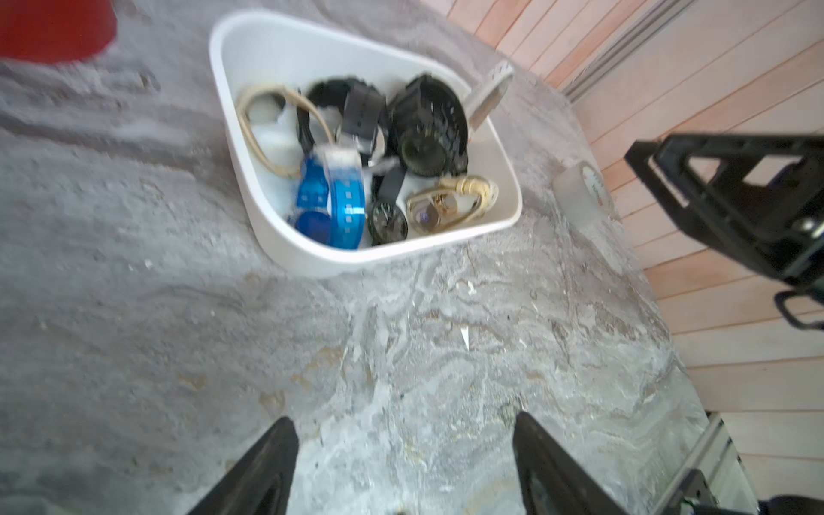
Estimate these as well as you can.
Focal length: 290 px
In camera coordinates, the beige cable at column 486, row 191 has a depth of nine inches.
